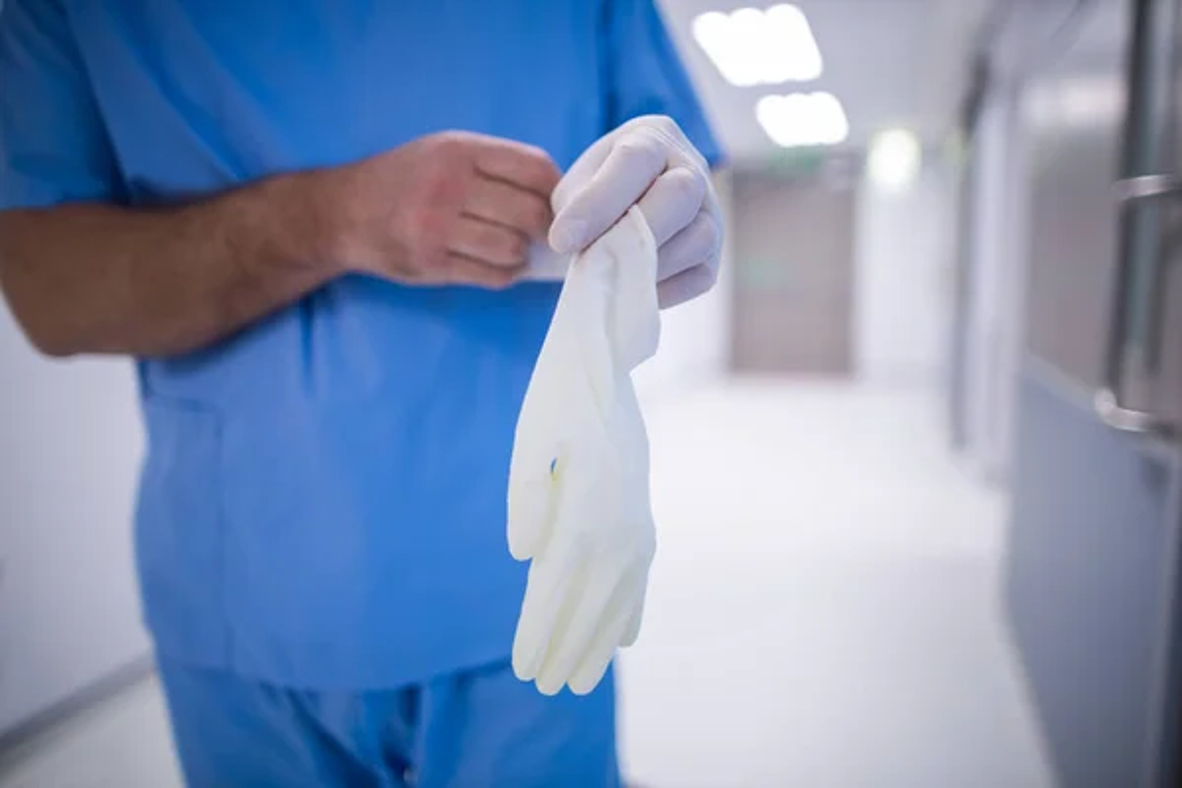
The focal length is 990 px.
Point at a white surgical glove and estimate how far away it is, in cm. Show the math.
Pixel: (588, 469)
Endpoints: (552, 694), (627, 213)
Span in the image = √((627 − 552)² + (694 − 213)²) = 487 px
True span ≈ 23.5 cm
Depth = focal length × true span / span in the image = 990 × 23.5 / 487 = 47.8 cm
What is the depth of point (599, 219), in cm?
46.9
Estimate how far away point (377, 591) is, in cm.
70.0
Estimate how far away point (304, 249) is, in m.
0.603
